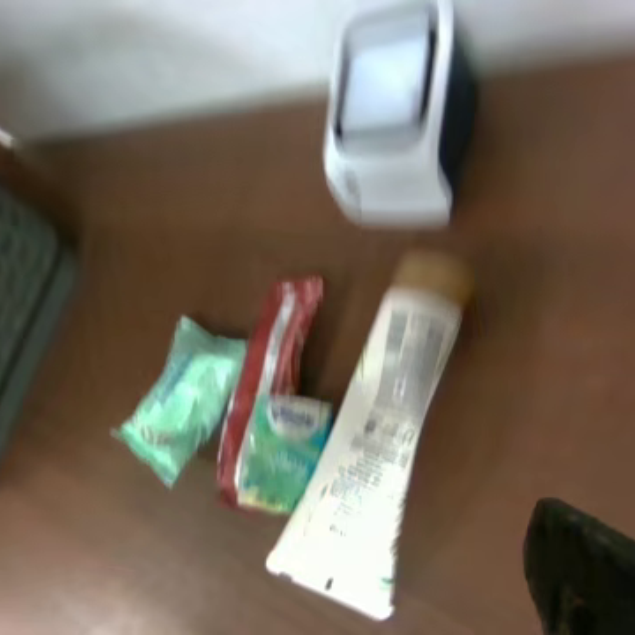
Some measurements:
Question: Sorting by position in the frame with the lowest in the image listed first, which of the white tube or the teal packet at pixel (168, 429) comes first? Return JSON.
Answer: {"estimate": "the white tube"}

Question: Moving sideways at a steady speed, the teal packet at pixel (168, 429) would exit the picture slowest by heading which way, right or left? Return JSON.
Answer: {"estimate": "right"}

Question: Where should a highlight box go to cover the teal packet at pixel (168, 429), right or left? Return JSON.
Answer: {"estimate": "left"}

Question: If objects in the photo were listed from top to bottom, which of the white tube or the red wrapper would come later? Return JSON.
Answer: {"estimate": "the white tube"}

